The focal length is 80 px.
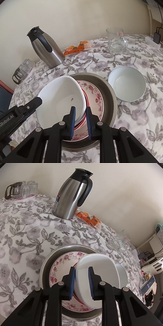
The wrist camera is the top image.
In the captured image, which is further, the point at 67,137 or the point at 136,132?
the point at 136,132

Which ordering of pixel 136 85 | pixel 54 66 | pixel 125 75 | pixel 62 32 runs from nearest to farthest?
pixel 136 85
pixel 125 75
pixel 54 66
pixel 62 32

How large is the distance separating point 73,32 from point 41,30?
0.808ft

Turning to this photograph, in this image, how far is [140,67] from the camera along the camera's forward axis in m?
0.24

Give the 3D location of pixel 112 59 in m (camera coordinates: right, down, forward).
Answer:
(0.138, -0.097, 0.310)

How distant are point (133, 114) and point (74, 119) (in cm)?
18.5

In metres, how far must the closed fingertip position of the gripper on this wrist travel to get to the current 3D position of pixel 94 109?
0.08

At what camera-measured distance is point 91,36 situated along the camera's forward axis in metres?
0.49

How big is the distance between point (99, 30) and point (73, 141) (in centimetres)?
61.1

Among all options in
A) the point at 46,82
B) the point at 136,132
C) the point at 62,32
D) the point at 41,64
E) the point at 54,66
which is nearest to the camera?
the point at 136,132

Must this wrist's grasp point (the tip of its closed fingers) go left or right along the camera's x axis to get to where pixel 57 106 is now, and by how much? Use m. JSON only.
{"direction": "left", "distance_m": 0.051}

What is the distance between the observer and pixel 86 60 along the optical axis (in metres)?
0.36

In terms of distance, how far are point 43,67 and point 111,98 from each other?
510mm

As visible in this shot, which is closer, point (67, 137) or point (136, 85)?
point (67, 137)

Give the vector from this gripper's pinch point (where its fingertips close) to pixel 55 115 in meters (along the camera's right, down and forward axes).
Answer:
(-0.053, 0.025, 0.023)

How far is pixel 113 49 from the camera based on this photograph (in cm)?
32.8

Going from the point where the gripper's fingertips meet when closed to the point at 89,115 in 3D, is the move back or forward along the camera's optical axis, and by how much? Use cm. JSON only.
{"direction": "back", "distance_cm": 3.5}

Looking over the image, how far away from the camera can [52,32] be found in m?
0.46

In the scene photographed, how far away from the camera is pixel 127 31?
41.5cm

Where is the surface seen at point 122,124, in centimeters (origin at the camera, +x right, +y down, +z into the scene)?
(11.4, 11.4, 16.6)

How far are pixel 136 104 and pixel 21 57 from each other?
95.5 cm

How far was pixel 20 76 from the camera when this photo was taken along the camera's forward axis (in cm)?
54.7

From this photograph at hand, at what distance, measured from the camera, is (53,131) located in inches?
2.28

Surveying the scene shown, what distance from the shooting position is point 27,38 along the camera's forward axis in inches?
17.88

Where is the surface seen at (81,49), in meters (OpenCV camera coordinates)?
(-0.002, -0.181, 0.406)

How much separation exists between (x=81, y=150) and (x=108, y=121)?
3.39 inches
